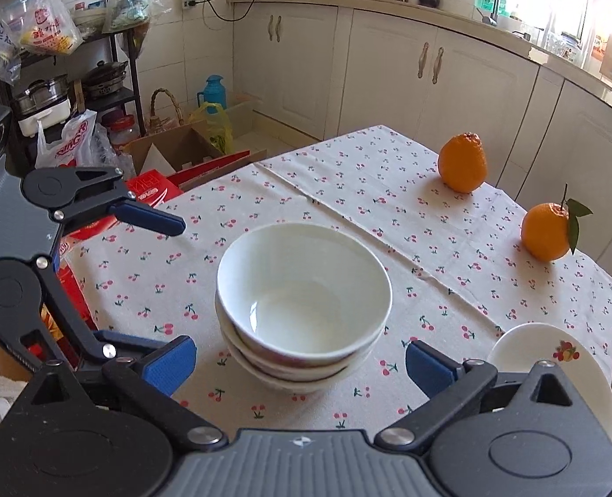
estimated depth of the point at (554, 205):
14 inches
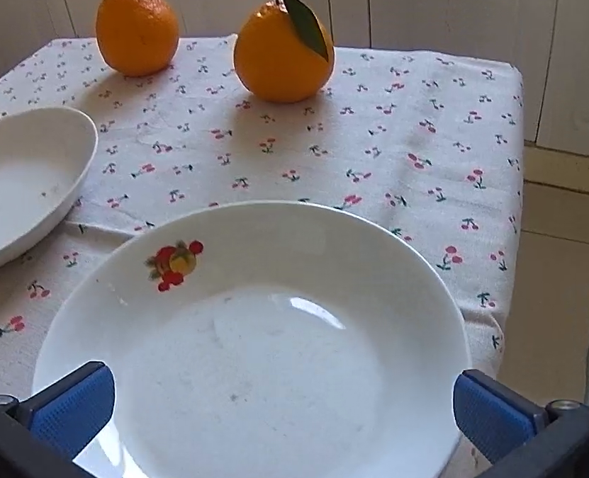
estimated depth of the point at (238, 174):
14 inches
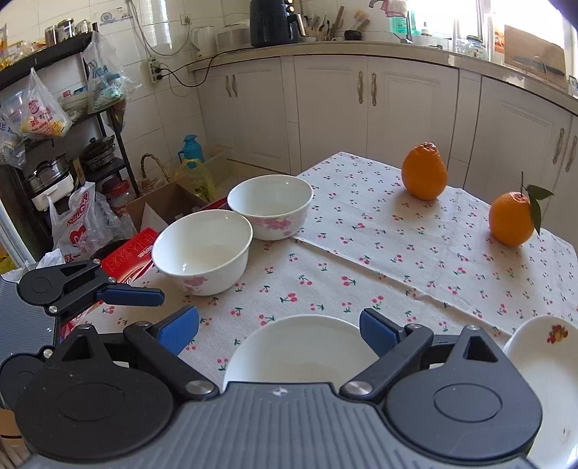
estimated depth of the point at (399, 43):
27 inches
